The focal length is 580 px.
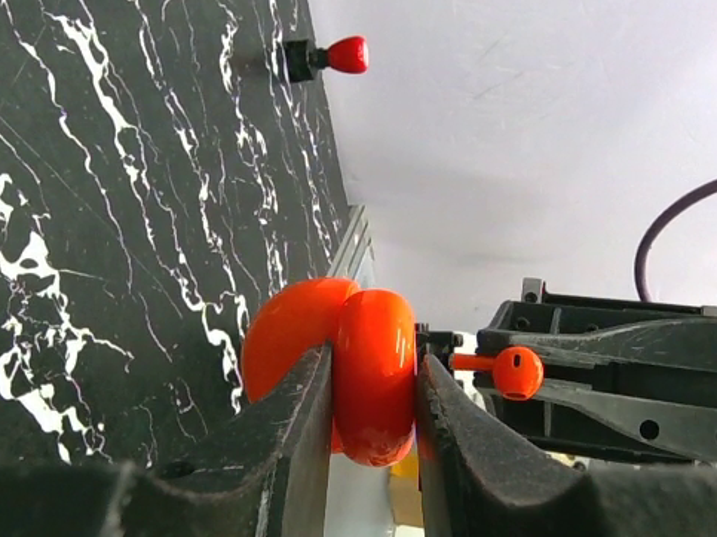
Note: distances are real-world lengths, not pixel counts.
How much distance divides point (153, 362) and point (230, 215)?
146mm

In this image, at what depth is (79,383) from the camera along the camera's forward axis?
0.957ft

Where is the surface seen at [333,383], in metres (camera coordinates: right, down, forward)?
(-0.006, 0.027, 0.137)

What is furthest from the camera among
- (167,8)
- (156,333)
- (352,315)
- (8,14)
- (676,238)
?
(676,238)

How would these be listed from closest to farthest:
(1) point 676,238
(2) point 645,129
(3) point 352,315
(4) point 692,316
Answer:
(3) point 352,315, (4) point 692,316, (2) point 645,129, (1) point 676,238

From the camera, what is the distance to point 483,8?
0.656 m

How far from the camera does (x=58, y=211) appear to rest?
0.284m

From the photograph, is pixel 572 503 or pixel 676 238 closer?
pixel 572 503

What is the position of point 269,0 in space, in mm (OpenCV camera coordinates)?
(-82, -248, 547)

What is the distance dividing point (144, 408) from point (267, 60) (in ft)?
1.119

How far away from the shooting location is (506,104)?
0.710 m

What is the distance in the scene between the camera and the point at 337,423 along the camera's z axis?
0.453 ft

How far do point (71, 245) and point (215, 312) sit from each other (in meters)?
0.148

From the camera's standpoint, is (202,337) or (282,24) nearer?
(202,337)

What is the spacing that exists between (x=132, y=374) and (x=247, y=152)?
22.6 centimetres

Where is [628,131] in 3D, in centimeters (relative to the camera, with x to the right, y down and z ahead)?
(32.8, -16.7, 69.6)

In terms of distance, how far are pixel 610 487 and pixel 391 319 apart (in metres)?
0.107

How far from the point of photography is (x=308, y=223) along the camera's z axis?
632 millimetres

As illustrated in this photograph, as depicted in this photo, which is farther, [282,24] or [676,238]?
[676,238]

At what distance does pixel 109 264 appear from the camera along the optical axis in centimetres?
31.8

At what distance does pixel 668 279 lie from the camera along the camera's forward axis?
2.600ft

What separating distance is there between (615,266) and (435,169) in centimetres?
28.8

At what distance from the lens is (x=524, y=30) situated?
2.165 ft
